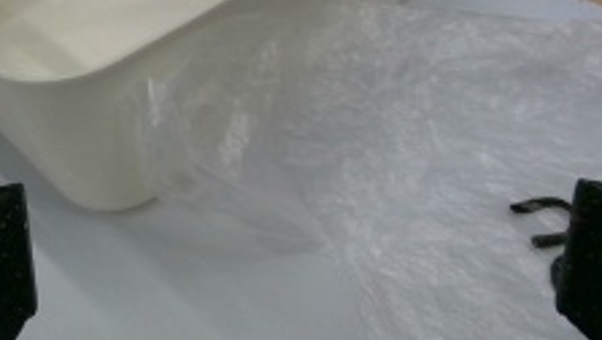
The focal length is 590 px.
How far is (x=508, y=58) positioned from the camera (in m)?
0.32

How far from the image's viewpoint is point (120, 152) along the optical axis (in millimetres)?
227

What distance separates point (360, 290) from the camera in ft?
0.80

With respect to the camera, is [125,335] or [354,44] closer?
[125,335]

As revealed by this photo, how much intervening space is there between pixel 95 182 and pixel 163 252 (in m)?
0.04

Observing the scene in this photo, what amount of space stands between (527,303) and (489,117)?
0.09 metres

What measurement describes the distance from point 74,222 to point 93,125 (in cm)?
7.3

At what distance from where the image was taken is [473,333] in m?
0.23

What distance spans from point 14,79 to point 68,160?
0.152 feet

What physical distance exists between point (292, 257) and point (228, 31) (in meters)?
0.10

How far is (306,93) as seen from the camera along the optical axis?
30.1cm

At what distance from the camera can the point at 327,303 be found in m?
0.24

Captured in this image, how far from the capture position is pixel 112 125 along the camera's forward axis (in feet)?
0.70

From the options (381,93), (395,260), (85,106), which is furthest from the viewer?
(381,93)

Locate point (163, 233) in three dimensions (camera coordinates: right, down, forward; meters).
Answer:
(-0.062, 0.028, 0.259)

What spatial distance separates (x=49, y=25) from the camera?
349mm

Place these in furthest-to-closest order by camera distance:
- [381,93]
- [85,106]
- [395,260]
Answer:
[381,93] → [395,260] → [85,106]

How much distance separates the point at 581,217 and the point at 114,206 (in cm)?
20.5

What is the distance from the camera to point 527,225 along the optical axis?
0.847ft

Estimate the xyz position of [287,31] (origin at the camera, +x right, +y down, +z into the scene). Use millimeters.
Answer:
(-7, -61, 258)

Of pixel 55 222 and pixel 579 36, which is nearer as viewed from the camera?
pixel 55 222

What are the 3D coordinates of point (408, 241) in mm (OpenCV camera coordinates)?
(44, 30, 255)

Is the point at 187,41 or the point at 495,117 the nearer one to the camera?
the point at 187,41
